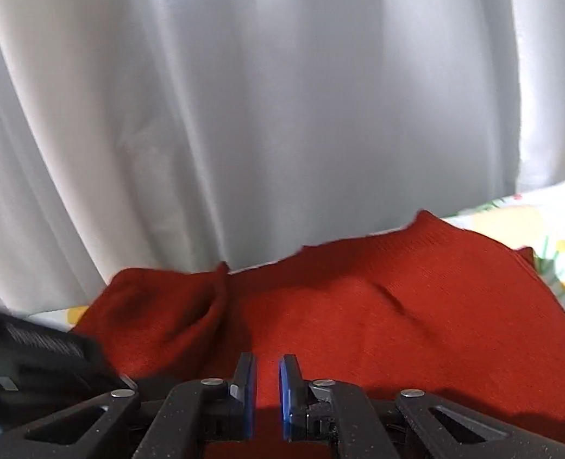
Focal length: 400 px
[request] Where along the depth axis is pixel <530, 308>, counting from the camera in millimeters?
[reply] 210 millimetres
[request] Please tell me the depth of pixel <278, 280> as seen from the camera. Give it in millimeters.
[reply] 350 millimetres
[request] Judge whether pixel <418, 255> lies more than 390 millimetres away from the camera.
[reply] no
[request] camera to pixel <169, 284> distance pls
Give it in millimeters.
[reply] 330 millimetres
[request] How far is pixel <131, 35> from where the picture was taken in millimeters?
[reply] 341 millimetres
